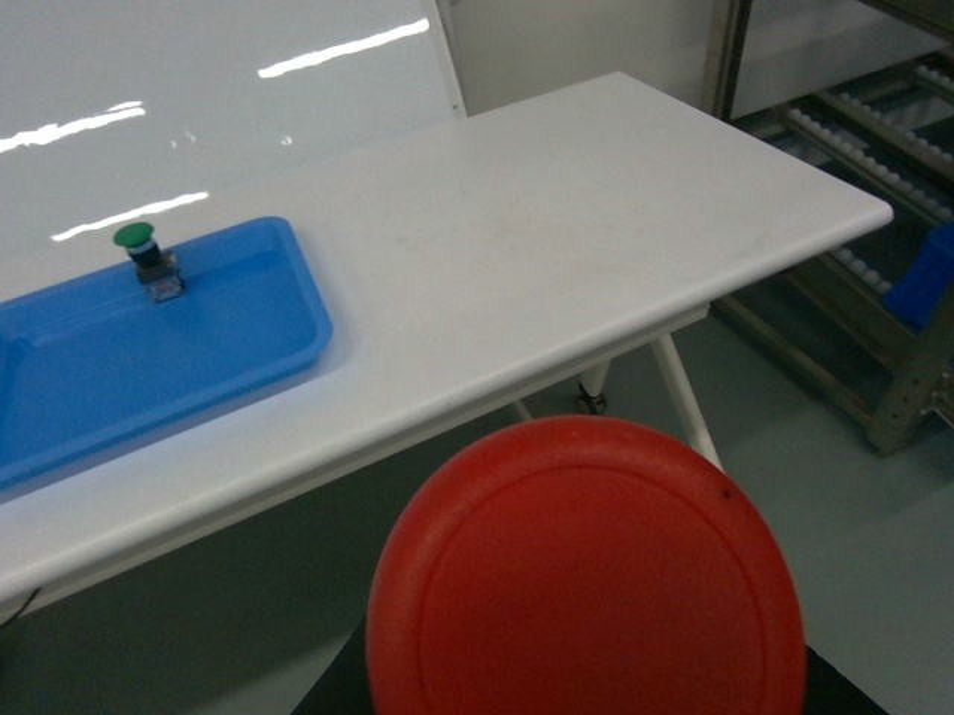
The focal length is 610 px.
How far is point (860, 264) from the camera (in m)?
1.227
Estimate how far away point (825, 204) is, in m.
0.624
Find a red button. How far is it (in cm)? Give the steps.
Position in the image: (585, 578)
Edge pixels: (377, 565), (786, 565)
Size in pixels = 786 - 377 = 409 px
Actual size ~ 5.1 cm
Distance = focal length * actual size / size in pixels = 610 * 5.1 / 409 = 7.6 cm
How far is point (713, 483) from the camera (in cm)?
7.5
